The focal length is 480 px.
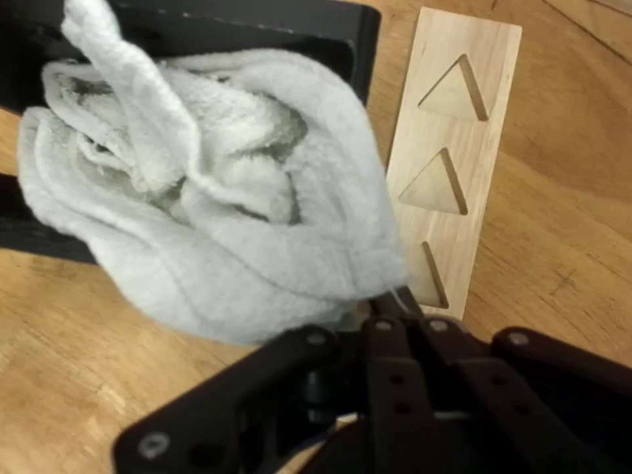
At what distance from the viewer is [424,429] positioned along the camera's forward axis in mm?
83

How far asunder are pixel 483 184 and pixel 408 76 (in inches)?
2.63

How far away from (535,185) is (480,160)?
0.038 m

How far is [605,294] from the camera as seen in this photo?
0.264 m

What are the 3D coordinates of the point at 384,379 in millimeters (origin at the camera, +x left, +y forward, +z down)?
(-14, 98, 29)

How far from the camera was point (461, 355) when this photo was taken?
0.113 meters

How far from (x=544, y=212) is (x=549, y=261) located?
0.087 feet

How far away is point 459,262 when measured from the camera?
0.249 meters

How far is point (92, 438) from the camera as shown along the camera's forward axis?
25.9cm

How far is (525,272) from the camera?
263 millimetres

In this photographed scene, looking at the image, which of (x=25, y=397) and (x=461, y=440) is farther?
(x=25, y=397)

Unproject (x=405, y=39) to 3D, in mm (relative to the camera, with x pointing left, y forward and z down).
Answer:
(-48, 261, -106)

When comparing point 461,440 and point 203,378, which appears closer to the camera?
point 461,440

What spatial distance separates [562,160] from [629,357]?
0.111m

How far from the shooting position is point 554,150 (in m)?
0.263

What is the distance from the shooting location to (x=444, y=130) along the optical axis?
0.816 feet

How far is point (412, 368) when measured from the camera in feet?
0.334

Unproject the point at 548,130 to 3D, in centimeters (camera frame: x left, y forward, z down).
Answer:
(-12.3, 26.3, -5.7)

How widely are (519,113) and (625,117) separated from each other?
0.055 m

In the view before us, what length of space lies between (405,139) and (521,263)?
91 mm

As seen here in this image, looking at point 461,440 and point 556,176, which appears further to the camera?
point 556,176
